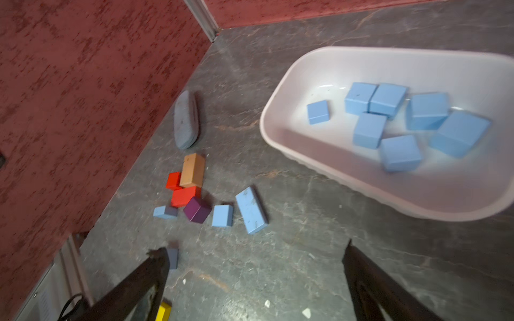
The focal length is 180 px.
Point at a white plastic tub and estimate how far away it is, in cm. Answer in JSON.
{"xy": [452, 190], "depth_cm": 18.8}
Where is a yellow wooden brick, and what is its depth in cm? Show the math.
Pixel: (191, 176)
Edge pixels: (190, 186), (194, 153)
Size in the image = sqrt((194 - 190)^2 + (186 - 153)^2) = 33 px
Real size: about 6.1 cm
Depth = focal length * real size / size in the image = 180 * 6.1 / 33 = 33.3 cm
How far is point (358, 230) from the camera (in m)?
0.214
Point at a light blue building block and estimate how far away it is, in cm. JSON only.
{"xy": [370, 126], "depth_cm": 22.3}
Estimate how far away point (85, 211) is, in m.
0.510
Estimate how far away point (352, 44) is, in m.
0.328
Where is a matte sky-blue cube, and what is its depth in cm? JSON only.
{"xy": [361, 91], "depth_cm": 24.8}
